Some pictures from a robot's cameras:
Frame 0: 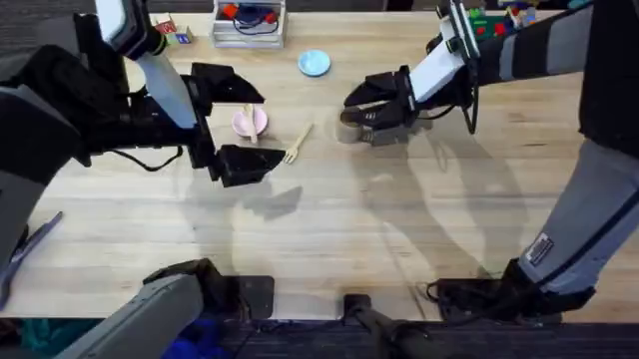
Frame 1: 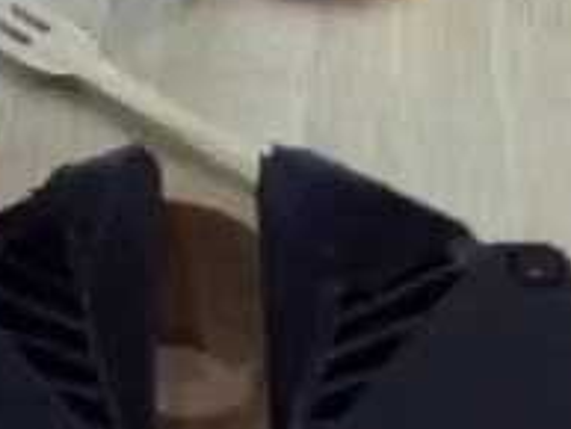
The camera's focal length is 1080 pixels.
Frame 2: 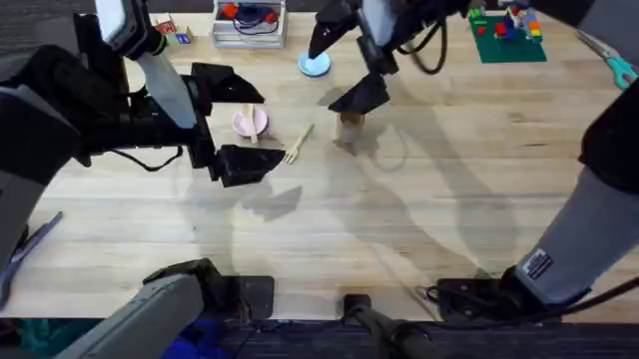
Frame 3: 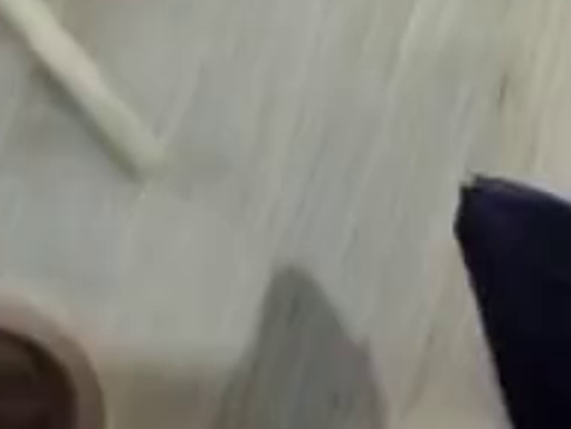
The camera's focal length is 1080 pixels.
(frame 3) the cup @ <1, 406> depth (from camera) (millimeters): 286
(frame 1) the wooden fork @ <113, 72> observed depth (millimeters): 329
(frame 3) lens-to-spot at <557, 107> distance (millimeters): 378
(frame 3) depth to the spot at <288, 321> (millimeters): 344
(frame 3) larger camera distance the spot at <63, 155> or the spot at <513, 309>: spot at <63, 155>
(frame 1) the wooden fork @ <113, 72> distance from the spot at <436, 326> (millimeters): 214
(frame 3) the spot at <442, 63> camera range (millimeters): 366
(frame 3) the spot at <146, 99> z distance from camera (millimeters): 334
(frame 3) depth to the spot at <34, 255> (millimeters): 320
